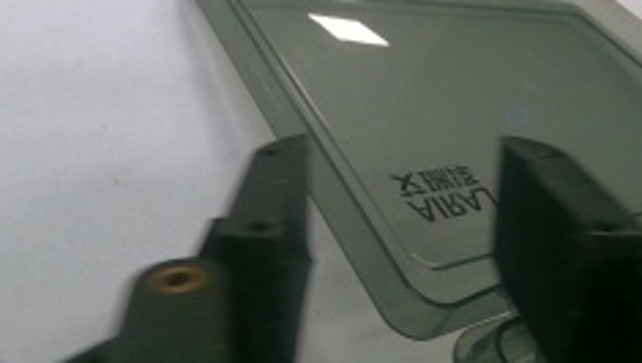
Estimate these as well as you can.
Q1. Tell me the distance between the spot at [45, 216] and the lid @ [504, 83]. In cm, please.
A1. The distance is about 15.9 centimetres.

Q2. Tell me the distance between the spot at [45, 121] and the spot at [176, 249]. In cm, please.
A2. The distance is about 4.3 centimetres.

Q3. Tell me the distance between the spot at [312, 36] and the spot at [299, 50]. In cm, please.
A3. The distance is about 1.0 centimetres.

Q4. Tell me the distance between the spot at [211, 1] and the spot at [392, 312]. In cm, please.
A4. The distance is about 10.6 centimetres.

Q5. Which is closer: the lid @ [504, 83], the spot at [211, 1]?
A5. Looks like the spot at [211, 1].

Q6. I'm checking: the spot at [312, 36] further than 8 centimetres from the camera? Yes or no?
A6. yes

